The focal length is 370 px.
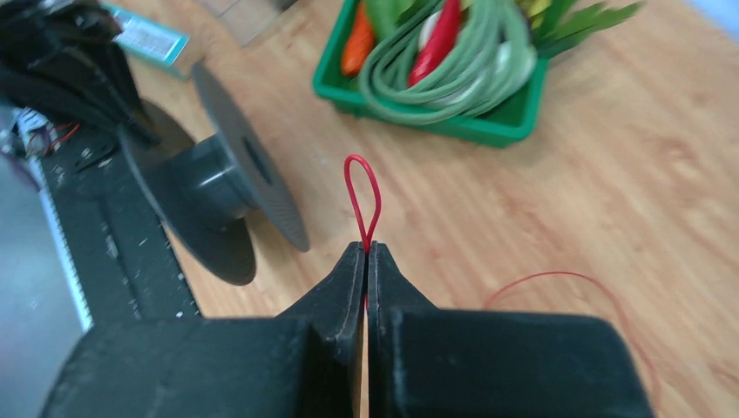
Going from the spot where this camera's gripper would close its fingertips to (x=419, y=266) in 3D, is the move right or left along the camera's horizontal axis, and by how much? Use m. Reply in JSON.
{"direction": "right", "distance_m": 0.065}

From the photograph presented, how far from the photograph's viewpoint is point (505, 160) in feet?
1.430

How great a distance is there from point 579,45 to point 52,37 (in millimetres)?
524

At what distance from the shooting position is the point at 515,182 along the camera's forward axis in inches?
16.82

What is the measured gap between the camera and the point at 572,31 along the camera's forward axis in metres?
0.364

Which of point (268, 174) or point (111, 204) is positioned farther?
point (111, 204)

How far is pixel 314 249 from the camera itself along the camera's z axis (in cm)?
43.4

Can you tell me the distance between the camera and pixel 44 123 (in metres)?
0.529

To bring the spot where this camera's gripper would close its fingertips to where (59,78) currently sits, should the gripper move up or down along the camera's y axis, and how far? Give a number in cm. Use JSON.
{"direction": "up", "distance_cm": 9.5}

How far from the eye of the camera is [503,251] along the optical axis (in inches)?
16.03

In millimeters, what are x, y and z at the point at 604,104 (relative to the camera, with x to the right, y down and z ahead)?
(284, -122, 441)

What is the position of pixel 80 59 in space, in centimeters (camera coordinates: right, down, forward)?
(-17.0, -8.8, 22.1)

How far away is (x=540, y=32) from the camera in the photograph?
1.300ft

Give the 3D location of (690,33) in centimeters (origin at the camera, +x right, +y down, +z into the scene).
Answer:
(39.7, -21.2, 45.4)

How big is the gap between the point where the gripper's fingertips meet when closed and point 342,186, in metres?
0.306

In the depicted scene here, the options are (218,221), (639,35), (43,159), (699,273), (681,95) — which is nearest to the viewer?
(218,221)

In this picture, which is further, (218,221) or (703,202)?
(703,202)

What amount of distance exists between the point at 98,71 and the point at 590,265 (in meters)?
0.461

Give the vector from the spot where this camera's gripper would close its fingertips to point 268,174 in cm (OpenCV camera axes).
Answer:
(-8.5, -4.8, 20.4)

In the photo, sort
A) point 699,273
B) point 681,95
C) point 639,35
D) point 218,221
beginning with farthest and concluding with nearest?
1. point 639,35
2. point 681,95
3. point 699,273
4. point 218,221

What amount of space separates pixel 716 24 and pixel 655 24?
6.7 cm

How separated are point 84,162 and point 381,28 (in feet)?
1.398

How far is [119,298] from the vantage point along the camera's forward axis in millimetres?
439

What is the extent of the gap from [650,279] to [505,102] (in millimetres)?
245

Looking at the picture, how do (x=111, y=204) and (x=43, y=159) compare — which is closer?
(x=111, y=204)

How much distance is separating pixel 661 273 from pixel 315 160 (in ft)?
1.306

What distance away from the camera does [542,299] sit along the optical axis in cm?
38.8
